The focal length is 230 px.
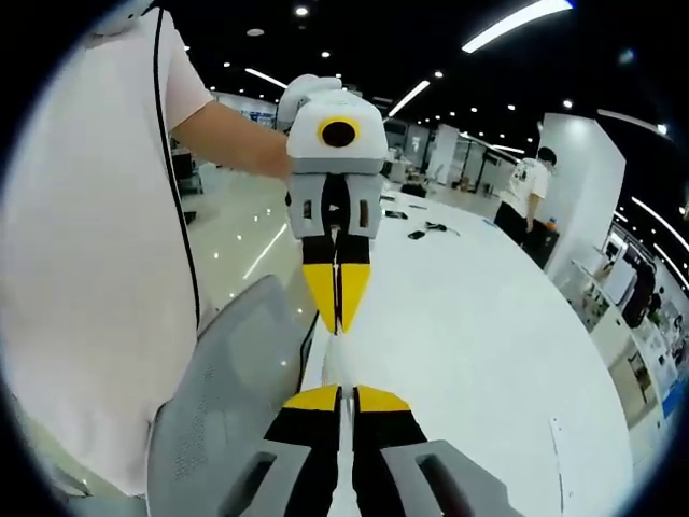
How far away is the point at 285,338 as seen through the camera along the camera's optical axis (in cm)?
39.1

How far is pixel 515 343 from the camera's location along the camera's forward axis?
49.9 centimetres

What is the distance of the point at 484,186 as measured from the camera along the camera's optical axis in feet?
18.791

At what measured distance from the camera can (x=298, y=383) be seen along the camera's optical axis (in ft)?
1.230

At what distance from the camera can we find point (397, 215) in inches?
45.12

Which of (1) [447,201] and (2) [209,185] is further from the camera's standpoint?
(1) [447,201]

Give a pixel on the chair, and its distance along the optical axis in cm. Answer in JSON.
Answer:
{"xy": [231, 377], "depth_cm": 25.9}

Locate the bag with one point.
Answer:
(339, 361)

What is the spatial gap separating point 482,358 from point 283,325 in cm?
46.1

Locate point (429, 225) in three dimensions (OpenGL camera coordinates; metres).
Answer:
(0.429, 0.267, -1.090)

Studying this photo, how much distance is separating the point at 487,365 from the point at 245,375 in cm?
50.8

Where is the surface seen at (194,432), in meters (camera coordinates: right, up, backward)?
(-0.168, -0.172, -0.166)

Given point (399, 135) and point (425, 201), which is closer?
point (425, 201)

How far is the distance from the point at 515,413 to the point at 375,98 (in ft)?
23.115

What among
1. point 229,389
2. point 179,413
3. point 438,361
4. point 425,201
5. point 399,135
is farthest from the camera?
point 399,135

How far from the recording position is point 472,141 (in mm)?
5154

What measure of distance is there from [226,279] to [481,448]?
2.272 metres

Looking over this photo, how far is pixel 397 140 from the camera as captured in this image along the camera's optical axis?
5.736m

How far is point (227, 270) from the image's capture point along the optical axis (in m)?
2.128
